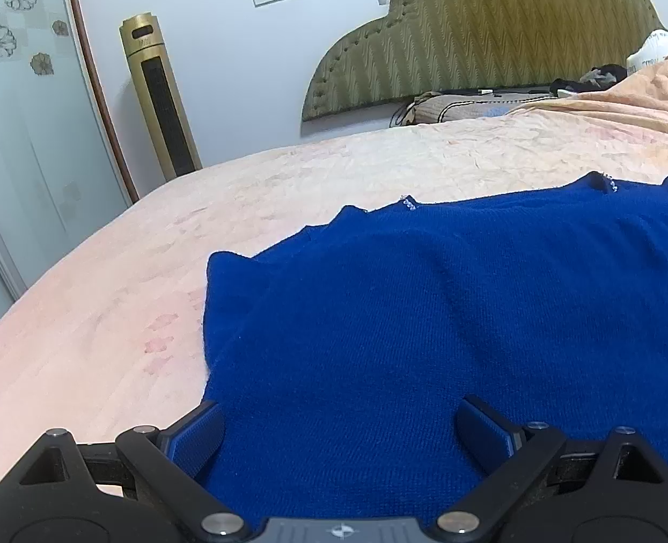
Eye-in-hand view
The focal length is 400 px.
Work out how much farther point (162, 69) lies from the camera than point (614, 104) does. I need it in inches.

I'd say 21.2 inches.

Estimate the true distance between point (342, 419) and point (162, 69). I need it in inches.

roughly 50.1 inches

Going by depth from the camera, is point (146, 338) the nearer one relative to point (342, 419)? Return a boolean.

false

